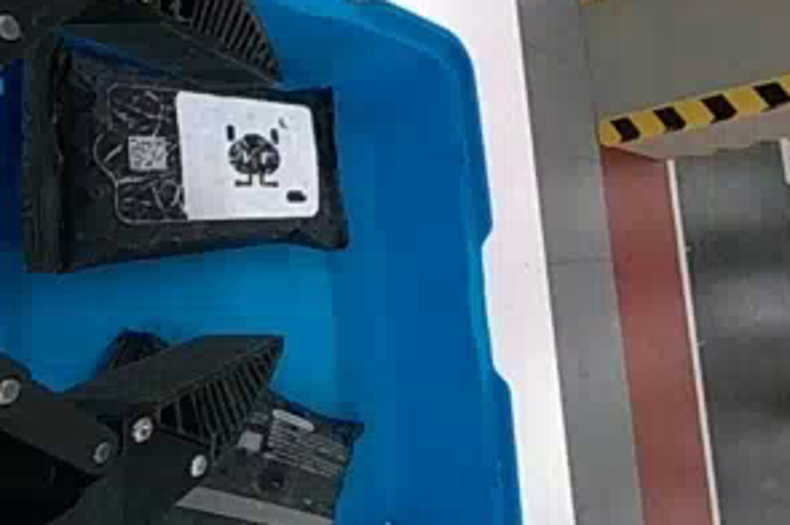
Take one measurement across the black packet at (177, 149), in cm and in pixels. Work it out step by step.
Real size ≈ 12.8 cm
Opposite edges: (26, 156), (333, 142)
Size in the image = √((333 - 26)² + (156 - 142)²) = 307 px
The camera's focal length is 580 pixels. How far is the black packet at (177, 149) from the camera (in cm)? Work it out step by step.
Depth = focal length · real size / size in the image = 580 · 12.8 / 307 = 24.2 cm
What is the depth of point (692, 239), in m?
3.180
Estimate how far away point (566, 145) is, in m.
2.204
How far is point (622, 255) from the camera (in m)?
2.453
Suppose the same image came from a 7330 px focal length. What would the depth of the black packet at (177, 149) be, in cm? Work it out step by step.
Depth = focal length · real size / size in the image = 7330 · 12.8 / 307 = 305.6 cm
